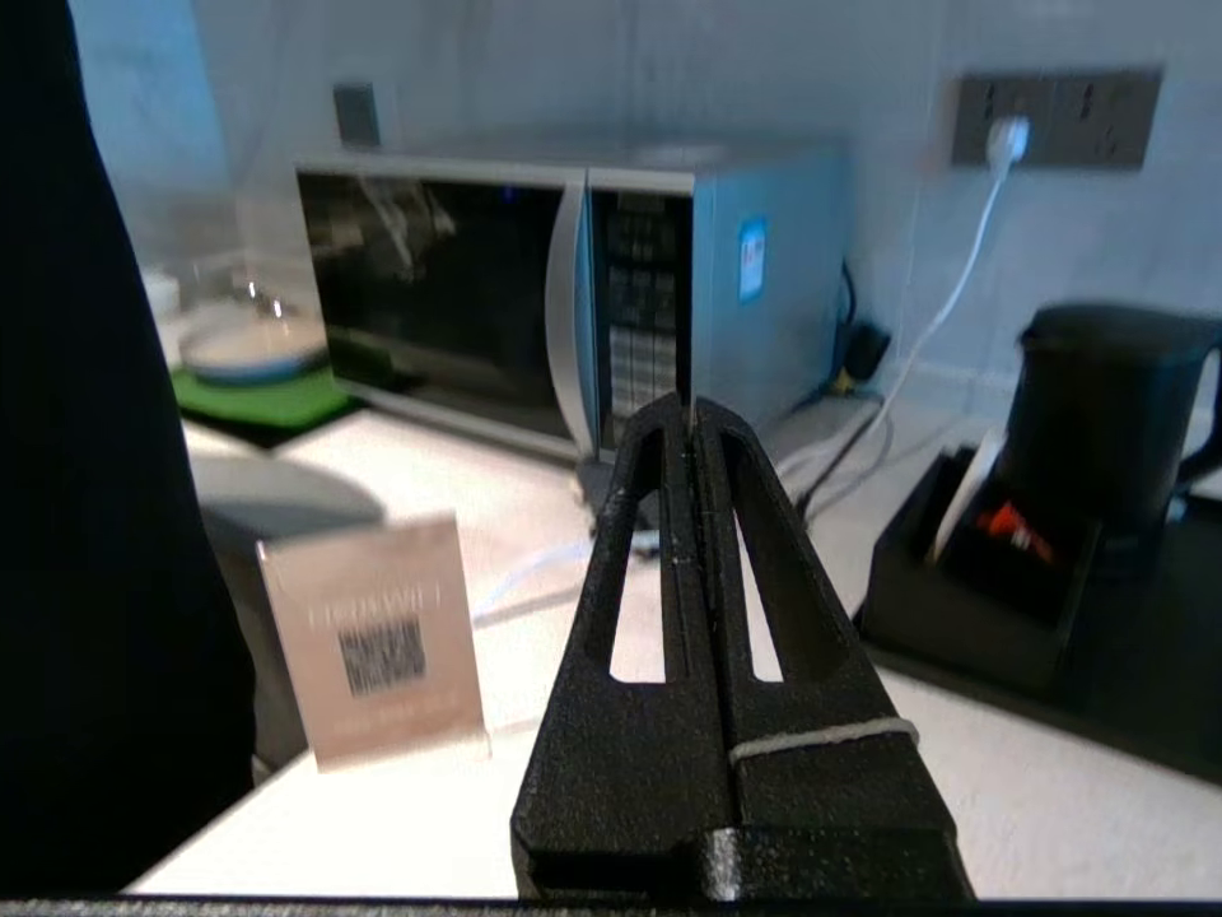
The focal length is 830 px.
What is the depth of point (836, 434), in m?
0.86
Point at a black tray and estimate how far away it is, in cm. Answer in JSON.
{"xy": [1150, 689], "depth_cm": 52.1}
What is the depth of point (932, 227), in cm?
86.3
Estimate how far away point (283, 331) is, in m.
1.11
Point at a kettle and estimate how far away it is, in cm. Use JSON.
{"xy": [1092, 462], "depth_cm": 60.4}
